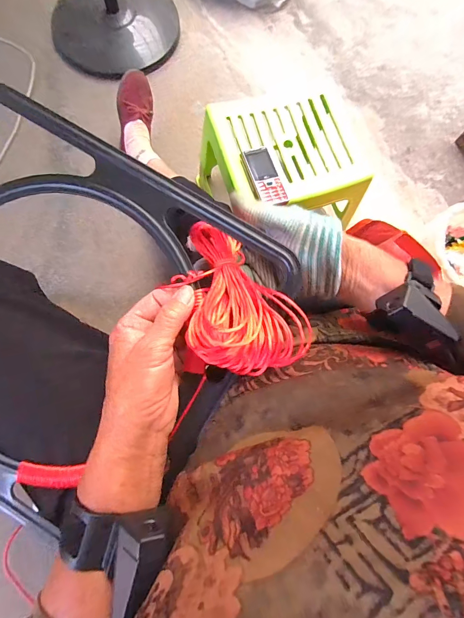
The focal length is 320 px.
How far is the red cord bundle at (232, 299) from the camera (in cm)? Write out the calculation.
Edges: (189, 233), (304, 356)
Actual size ≈ 13.5 cm
Size in the image = sqrt((304 - 189)^2 + (356 - 233)^2) = 168 px
Distance from the camera = focal length * actual size / size in the image = 320 * 13.5 / 168 = 25.7 cm
